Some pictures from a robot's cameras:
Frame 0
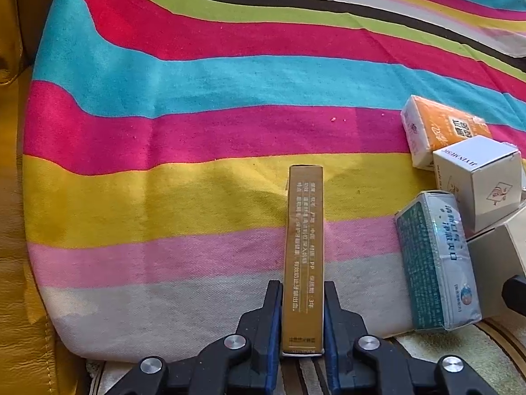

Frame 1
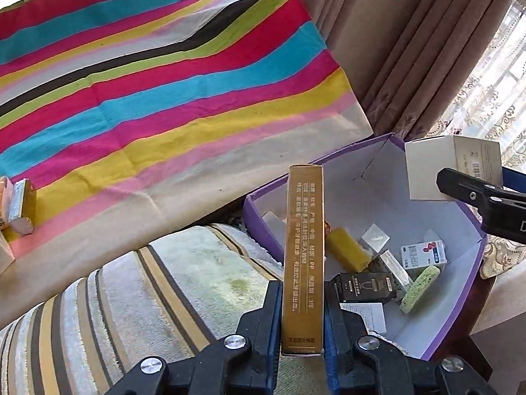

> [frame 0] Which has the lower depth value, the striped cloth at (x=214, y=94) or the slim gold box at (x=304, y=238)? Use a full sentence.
When the striped cloth at (x=214, y=94) and the slim gold box at (x=304, y=238) are compared by distance to the camera, the closer is the slim gold box.
